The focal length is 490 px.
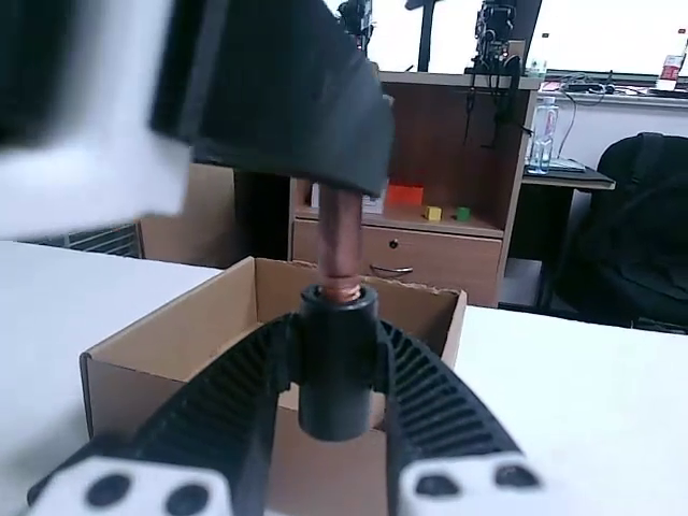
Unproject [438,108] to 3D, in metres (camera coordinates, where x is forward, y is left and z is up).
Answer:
(1.071, -0.213, 0.313)

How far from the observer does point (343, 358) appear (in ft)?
0.38

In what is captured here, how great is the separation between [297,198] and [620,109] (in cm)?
102.5

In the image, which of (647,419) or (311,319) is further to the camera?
(647,419)

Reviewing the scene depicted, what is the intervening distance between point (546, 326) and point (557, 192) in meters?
1.10

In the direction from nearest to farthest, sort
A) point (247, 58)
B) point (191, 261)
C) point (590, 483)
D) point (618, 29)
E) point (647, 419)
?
1. point (247, 58)
2. point (590, 483)
3. point (647, 419)
4. point (191, 261)
5. point (618, 29)

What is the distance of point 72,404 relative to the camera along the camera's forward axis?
25.0 centimetres

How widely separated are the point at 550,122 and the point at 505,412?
1.12m

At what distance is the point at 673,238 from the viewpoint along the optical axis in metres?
1.23

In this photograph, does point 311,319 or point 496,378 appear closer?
point 311,319

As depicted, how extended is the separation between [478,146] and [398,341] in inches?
40.12

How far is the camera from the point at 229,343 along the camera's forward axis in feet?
1.00

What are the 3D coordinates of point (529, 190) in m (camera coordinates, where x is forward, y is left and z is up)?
(1.358, -0.524, 0.167)

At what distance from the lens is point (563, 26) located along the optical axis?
1518 mm

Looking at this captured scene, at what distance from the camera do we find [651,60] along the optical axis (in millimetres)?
1459

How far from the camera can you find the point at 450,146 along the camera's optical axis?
109.4 centimetres

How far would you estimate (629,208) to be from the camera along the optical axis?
1266mm

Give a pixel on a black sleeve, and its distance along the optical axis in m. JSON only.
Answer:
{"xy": [339, 360], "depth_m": 0.115}
